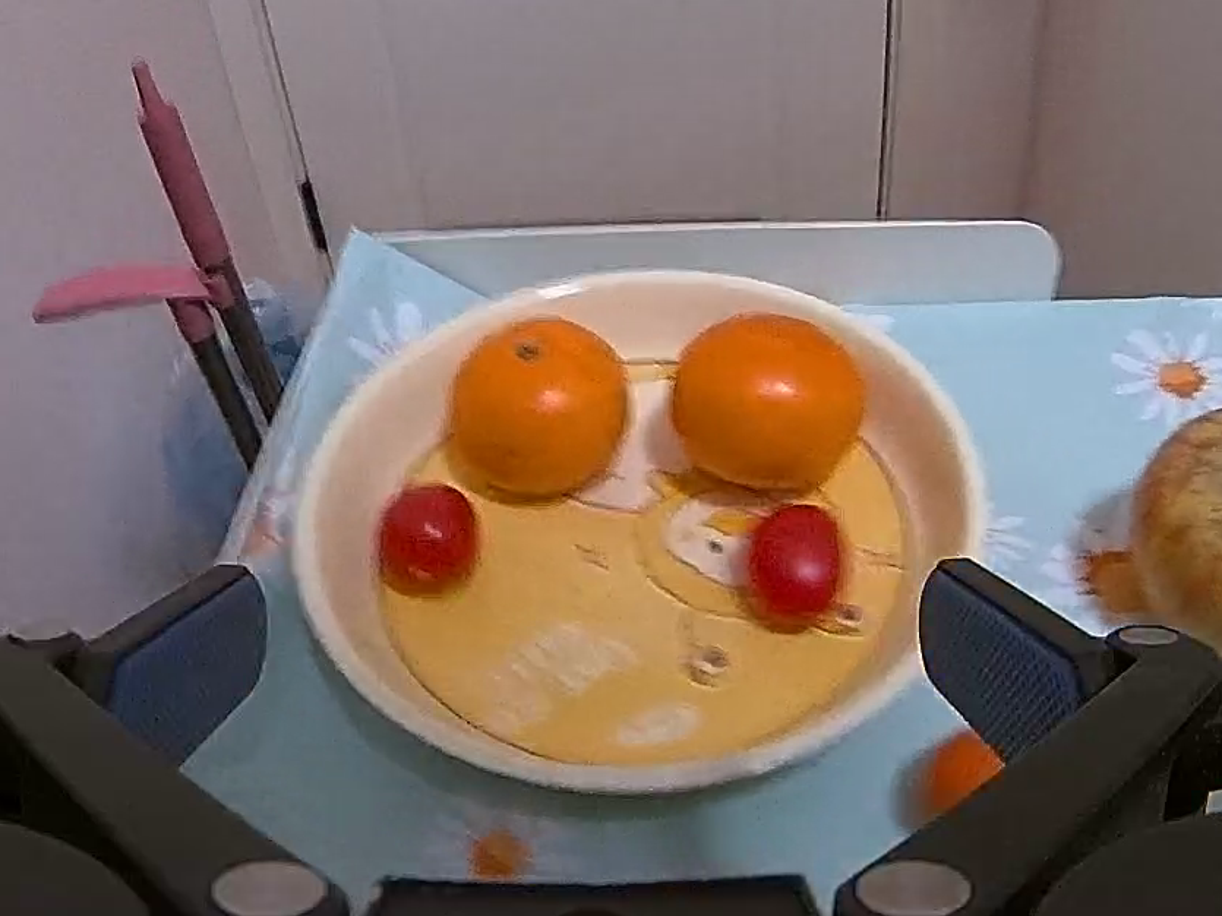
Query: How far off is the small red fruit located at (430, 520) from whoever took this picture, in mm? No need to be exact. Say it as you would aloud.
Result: three hundred fourteen millimetres
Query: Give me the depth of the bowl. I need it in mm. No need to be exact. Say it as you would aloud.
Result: three hundred ninety millimetres
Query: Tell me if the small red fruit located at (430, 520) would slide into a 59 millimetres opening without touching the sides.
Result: yep
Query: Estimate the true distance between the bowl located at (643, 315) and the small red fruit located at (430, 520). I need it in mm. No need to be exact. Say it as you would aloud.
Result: one hundred seventeen millimetres
